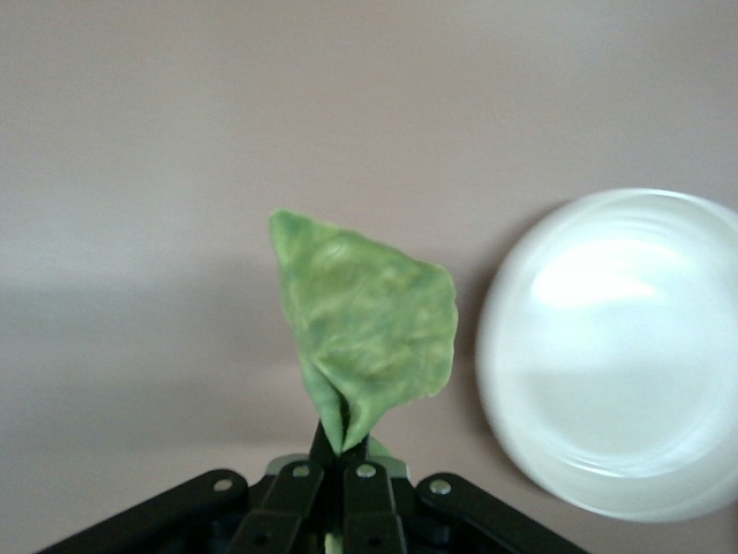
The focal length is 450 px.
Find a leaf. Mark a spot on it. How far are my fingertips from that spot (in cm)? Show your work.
Where the fingertips would meet: pixel (344, 451), depth ≈ 16.4 cm
Leaf: pixel (363, 328), depth ≈ 12.8 cm
Ahead = object depth − fingertip depth = 12.8 − 16.4 = -3.6 cm
Right of the fingertips ≈ 0.8 cm
Down from the fingertips ≈ -4.9 cm
Straight-line distance = √(ahead² + right² + down²) = √((-3.6)² + 0.8² + (-4.9)²) = 6.1 cm
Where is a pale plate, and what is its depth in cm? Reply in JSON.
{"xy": [618, 352], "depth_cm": 28.0}
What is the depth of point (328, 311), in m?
0.13
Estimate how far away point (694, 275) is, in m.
0.28
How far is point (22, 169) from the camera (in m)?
0.27
